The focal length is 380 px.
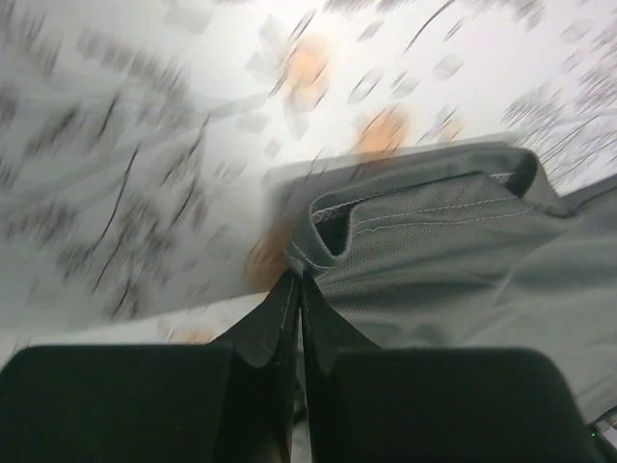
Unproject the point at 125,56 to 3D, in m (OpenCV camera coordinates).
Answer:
(-0.042, -0.043, 0.090)

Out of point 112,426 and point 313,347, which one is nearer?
point 112,426

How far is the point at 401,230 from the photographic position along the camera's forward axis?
0.511ft

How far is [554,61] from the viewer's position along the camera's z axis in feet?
0.456

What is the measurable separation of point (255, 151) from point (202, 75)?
1.05 inches

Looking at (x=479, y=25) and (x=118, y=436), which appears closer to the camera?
(x=118, y=436)

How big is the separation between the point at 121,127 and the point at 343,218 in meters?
0.079

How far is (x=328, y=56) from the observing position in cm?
10.8

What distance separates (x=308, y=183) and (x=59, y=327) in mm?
96

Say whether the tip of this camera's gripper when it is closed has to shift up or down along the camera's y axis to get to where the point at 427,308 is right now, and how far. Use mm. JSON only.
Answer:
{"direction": "down", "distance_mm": 19}

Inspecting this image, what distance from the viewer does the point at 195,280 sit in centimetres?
13.5

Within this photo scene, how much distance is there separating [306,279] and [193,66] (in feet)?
0.245

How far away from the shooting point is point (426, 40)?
0.116m

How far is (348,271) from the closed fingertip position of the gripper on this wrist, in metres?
0.022

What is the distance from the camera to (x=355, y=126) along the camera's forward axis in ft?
0.406

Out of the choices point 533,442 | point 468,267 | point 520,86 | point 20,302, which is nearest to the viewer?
point 533,442

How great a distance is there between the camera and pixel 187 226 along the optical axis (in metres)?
0.121

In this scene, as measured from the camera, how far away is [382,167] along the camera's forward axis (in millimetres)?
137

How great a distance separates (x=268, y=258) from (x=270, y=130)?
4.9cm

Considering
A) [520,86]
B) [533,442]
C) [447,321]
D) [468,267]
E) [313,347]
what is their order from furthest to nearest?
[447,321] → [468,267] → [520,86] → [313,347] → [533,442]

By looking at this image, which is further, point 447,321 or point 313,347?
point 447,321

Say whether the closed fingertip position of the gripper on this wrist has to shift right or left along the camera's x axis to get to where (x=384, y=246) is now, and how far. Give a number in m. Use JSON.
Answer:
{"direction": "right", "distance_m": 0.036}

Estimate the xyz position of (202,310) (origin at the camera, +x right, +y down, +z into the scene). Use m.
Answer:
(-0.037, 0.029, 0.144)

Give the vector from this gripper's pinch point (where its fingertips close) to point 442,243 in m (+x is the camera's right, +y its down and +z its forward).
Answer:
(0.065, -0.014, 0.019)

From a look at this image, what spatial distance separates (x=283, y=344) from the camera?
0.263 feet

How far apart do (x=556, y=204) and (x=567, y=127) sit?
4.3 cm

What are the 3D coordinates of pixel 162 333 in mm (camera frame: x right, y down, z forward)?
(-53, 37, 143)
